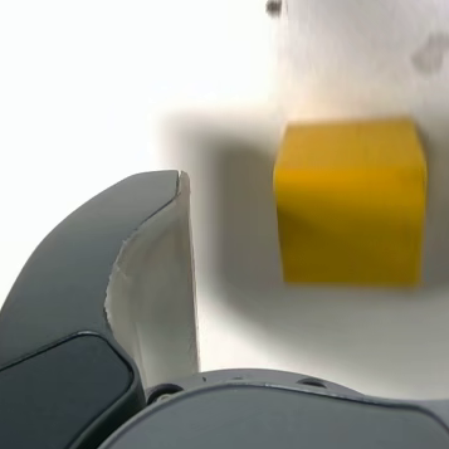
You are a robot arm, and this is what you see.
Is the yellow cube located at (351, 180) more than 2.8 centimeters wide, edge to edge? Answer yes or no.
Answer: yes
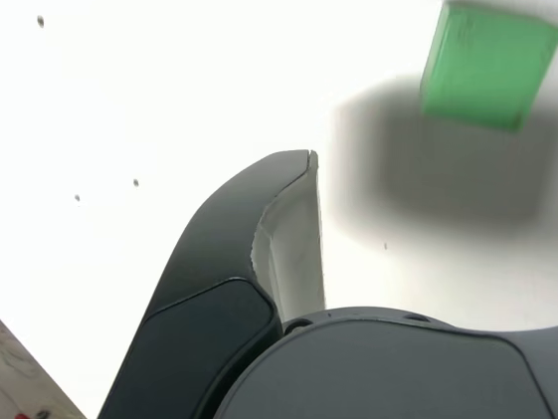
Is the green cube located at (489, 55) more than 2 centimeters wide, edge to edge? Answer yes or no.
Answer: yes
